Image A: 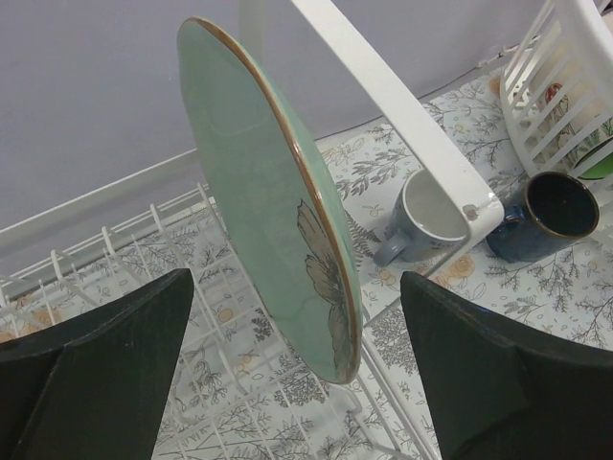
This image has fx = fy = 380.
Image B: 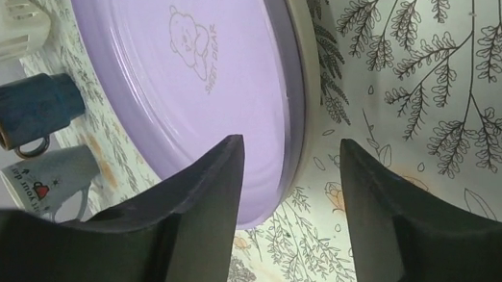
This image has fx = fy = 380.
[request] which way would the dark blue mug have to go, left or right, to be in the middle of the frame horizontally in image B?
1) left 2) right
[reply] 2) right
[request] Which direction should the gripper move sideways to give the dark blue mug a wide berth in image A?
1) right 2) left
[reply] 2) left
